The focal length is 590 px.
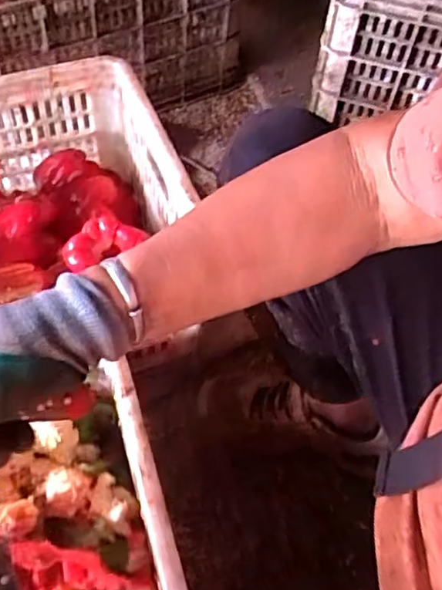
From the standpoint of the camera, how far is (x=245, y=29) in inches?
48.43

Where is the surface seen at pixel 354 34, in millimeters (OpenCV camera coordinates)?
(199, -399, 889)

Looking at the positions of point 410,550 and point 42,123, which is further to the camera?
point 42,123

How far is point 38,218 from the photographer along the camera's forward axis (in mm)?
694

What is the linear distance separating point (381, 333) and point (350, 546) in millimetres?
408

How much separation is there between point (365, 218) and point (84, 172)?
0.51 metres

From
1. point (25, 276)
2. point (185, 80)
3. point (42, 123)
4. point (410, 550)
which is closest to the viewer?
point (410, 550)

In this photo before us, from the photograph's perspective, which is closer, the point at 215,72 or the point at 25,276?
the point at 25,276

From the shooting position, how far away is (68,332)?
0.32 meters

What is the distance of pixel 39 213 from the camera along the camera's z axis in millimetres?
692

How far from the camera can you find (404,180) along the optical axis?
337mm

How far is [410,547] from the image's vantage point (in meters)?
0.40

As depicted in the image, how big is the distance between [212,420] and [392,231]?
483mm

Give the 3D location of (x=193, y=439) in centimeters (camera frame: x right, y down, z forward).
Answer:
(-4.1, 18.6, 79.0)

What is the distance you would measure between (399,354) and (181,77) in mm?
817

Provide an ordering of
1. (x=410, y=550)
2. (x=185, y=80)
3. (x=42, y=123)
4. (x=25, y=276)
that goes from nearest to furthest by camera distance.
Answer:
1. (x=410, y=550)
2. (x=25, y=276)
3. (x=42, y=123)
4. (x=185, y=80)

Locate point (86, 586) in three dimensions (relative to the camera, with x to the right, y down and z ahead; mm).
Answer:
(-109, 227, 473)

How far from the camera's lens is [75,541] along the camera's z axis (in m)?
0.51

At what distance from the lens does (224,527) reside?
0.75 metres

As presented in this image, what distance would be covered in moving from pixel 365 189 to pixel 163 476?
1.716ft

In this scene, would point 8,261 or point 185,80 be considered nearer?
point 8,261

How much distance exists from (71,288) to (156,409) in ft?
1.59

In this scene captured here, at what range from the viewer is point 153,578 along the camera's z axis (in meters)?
0.50
